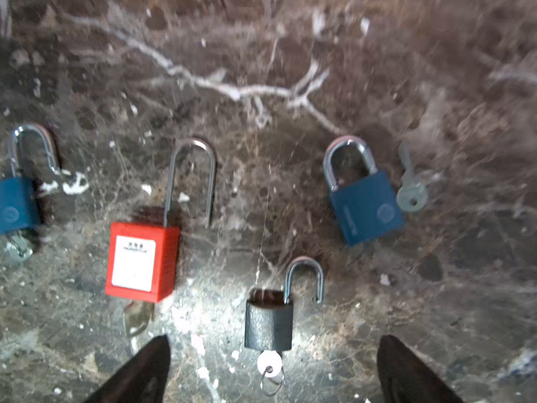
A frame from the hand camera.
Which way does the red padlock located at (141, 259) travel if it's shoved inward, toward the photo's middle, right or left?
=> right
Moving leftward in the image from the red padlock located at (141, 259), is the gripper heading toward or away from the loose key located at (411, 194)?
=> away from
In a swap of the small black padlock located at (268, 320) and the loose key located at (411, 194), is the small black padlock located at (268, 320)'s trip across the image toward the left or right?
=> right
